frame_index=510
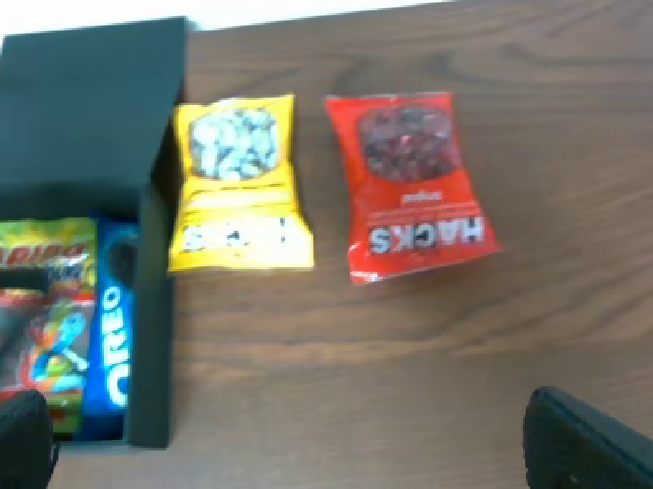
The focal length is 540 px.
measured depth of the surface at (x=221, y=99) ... 50.2 centimeters
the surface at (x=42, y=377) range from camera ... 37.6 centimeters
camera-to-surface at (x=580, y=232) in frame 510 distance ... 44.6 centimeters
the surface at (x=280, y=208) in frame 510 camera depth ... 42.8 centimeters
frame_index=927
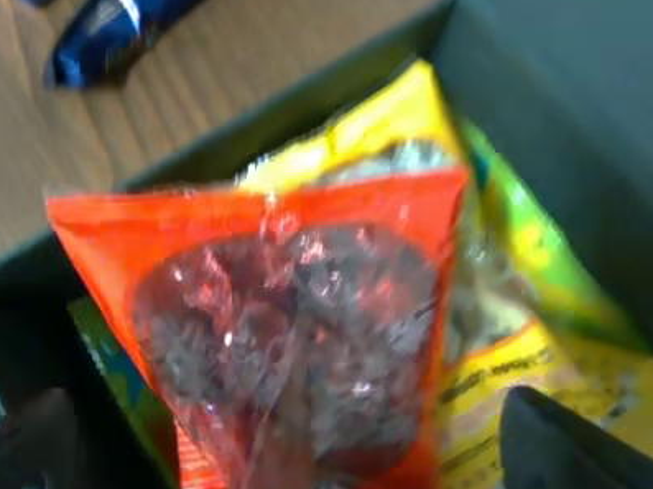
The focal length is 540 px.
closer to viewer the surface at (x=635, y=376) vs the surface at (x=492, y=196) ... the surface at (x=635, y=376)
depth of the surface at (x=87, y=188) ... 22.9 centimeters
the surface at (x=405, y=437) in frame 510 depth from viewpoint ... 38.6 centimeters
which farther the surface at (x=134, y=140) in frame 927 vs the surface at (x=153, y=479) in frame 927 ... the surface at (x=134, y=140) in frame 927
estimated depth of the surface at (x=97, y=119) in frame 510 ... 44.9 centimeters
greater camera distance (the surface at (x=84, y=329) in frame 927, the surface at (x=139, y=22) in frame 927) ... the surface at (x=139, y=22) in frame 927
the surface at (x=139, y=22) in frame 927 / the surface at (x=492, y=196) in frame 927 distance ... 17.2 centimeters
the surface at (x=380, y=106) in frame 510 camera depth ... 46.6 centimeters
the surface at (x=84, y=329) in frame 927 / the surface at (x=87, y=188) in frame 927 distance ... 6.9 centimeters
